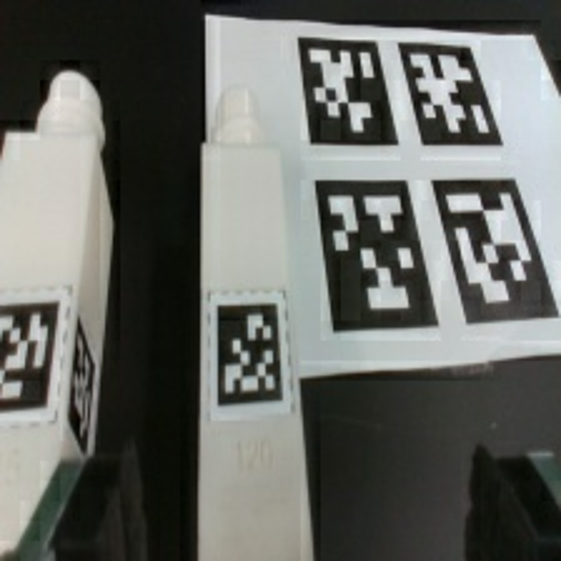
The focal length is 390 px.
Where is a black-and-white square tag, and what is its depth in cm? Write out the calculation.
Pixel: (346, 96)
Edges: (307, 95), (384, 87)
Span in pixels = √((384 − 307)² + (95 − 87)²) = 77 px
Real span ≈ 4.6 cm
Depth = focal length × real span ÷ span in pixels = 390 × 4.6 ÷ 77 = 23.3 cm
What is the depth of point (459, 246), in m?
0.193
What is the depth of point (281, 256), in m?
0.140
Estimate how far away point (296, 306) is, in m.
0.170
